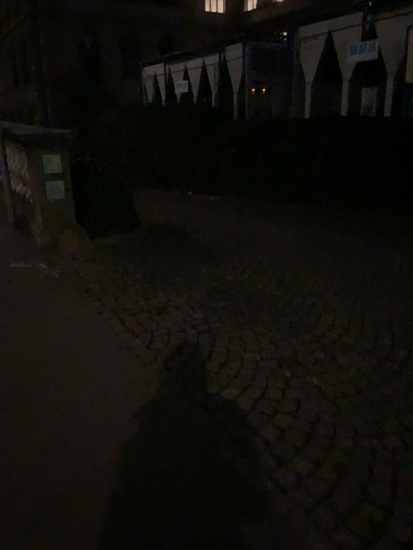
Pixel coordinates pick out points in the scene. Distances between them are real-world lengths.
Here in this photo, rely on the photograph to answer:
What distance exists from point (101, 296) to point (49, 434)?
1.48 m

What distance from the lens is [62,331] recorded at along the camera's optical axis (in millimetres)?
2832

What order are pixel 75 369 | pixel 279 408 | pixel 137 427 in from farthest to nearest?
1. pixel 75 369
2. pixel 279 408
3. pixel 137 427

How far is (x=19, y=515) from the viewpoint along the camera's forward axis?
1583 millimetres

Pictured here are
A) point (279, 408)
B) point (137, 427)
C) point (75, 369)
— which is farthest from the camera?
point (75, 369)

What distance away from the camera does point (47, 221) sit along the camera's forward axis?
443 centimetres

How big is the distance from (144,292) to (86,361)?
1021mm

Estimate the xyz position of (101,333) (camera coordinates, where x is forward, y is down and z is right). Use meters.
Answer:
(2.81, 0.40, -0.64)

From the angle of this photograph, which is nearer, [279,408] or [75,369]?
[279,408]

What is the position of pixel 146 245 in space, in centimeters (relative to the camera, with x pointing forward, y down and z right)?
(470, -25, -61)

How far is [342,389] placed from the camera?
2.28m

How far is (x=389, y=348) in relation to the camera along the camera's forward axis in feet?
8.85

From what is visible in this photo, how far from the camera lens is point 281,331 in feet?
9.49

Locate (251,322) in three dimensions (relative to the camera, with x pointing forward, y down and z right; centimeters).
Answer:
(300, 35, 30)

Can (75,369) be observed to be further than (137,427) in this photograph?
Yes

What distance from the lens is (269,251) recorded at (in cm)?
475

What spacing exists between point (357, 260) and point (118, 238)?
8.10 ft

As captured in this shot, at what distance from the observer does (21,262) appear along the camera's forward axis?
13.0 ft

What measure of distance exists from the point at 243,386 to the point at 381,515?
34.4 inches

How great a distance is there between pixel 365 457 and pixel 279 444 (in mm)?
341

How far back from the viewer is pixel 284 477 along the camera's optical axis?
5.69 feet

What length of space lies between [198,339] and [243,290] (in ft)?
3.01
